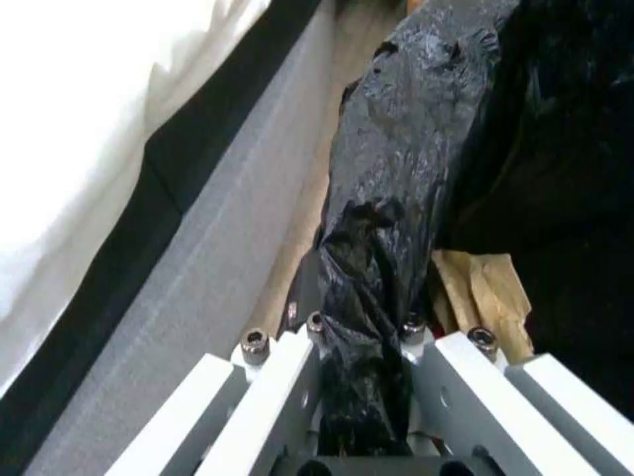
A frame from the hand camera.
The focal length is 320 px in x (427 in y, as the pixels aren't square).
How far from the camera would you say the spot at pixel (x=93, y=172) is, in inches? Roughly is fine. 8 inches
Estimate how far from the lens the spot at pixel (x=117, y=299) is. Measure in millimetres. 331 millimetres
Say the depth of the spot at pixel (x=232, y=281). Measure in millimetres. 466 millimetres
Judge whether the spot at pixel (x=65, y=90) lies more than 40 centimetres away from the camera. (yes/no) no
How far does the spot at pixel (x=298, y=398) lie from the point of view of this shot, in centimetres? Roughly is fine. 9 centimetres
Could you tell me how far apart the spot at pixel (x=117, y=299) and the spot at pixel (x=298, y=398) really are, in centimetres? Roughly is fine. 32 centimetres
